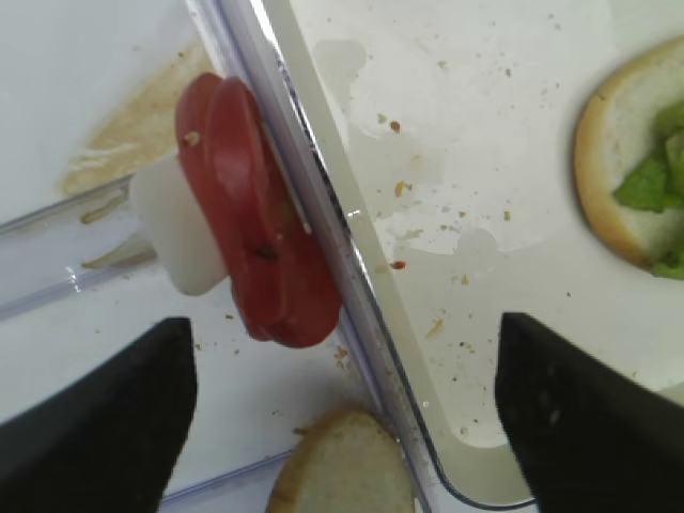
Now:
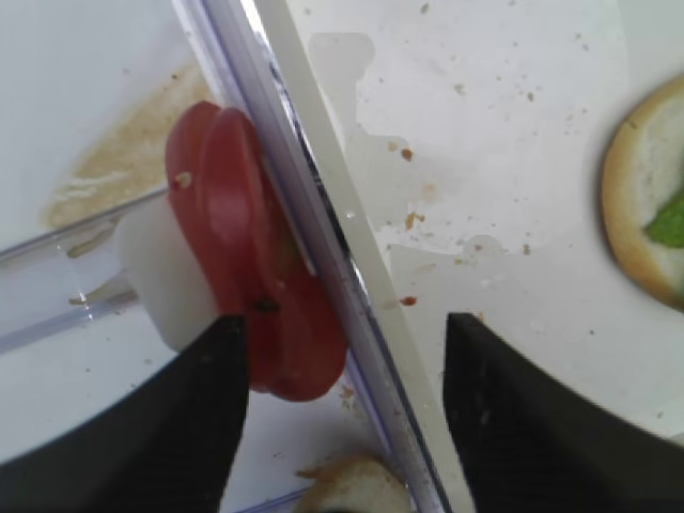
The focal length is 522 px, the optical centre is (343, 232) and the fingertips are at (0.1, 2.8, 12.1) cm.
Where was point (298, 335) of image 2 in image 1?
[296, 282]
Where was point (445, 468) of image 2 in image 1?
[433, 426]
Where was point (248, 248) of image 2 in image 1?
[250, 197]
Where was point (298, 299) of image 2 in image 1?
[295, 254]
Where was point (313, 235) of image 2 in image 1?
[309, 201]
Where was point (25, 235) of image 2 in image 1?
[41, 203]
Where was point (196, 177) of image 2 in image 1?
[203, 136]
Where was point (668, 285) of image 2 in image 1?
[637, 246]
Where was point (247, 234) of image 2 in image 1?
[249, 185]
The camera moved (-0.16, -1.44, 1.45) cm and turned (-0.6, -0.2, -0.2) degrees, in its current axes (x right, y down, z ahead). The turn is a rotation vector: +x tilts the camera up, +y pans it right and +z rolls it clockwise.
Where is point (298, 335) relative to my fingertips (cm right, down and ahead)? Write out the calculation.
Same point in image 1: (296, 282)
Lens distortion: small
Without the rotation = (296, 282) rotated by (0.6, 0.2, 0.2) degrees = (298, 276)
Disparity in y = 276 - 335 = -59 px
Pixels from centre = 276 - 232 = 44 px
Depth = (focal length * move down - pixels from centre * move ahead) / disparity = (522 * (-1.44) - 44 * 1.45) / (-59) = (-751.68 - 63.8) / (-59) = -815.48 / (-59) = 13.8 cm
Right of the camera = (x - centre x) * depth / focal length = (298 - 343) * 13.8 / 522 = -1.2 cm
Down from the camera = (y - centre y) * depth / focal length = (335 - 232) * 13.8 / 522 = 2.7 cm
From the fingertips = (right, down, depth) - fingertips = (-1.2, 2.7, 13.8) - (0.1, 2.8, 12.1) = (-1.3, -0.1, 1.7) cm
If I closed now, would that point be between the fingertips? no
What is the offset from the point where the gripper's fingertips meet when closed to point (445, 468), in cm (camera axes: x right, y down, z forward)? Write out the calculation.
Same point in image 1: (433, 426)
Lens distortion: small
Without the rotation = (433, 426) rotated by (0.6, 0.2, 0.2) degrees = (434, 420)
Disparity in y = 420 - 468 = -48 px
Pixels from centre = 420 - 232 = 188 px
Depth = (focal length * move down - pixels from centre * move ahead) / disparity = (522 * (-1.44) - 188 * 1.45) / (-48) = (-751.68 - 272.6) / (-48) = -1024.28 / (-48) = 21.3 cm
Right of the camera = (x - centre x) * depth / focal length = (445 - 343) * 21.3 / 522 = 4.2 cm
Down from the camera = (y - centre y) * depth / focal length = (468 - 232) * 21.3 / 522 = 9.6 cm
From the fingertips = (right, down, depth) - fingertips = (4.2, 9.6, 21.3) - (0.1, 2.8, 12.1) = (4.1, 6.8, 9.2) cm
If I closed now, would that point be between the fingertips? no
